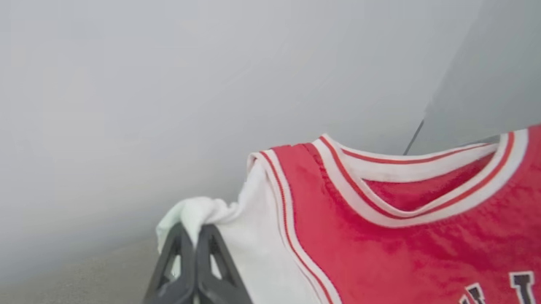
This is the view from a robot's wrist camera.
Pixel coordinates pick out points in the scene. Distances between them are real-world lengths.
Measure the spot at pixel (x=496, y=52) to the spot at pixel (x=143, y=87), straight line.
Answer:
Best guess: 60.4 centimetres.
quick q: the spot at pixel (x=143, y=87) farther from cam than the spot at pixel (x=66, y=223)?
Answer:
no
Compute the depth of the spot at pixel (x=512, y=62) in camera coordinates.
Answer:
Close to 74.2 centimetres.
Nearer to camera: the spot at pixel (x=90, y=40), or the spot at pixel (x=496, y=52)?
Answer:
It's the spot at pixel (x=90, y=40).
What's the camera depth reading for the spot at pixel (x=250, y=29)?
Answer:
The camera is 47.6 centimetres from the spot at pixel (x=250, y=29).
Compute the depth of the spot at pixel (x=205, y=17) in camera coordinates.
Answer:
The camera is 43.8 centimetres from the spot at pixel (x=205, y=17).
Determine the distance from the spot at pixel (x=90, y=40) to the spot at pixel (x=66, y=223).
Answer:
About 32.8 centimetres, straight-line.
